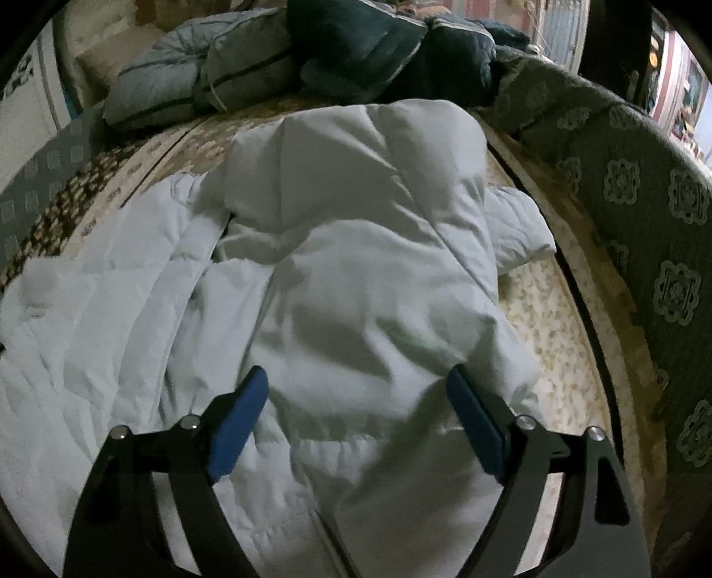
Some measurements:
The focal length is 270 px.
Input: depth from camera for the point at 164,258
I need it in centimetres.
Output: 22.0 cm
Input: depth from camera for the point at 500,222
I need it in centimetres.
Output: 24.0 cm
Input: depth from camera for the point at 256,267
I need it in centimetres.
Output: 20.1 cm
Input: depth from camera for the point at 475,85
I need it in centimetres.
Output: 48.9 cm
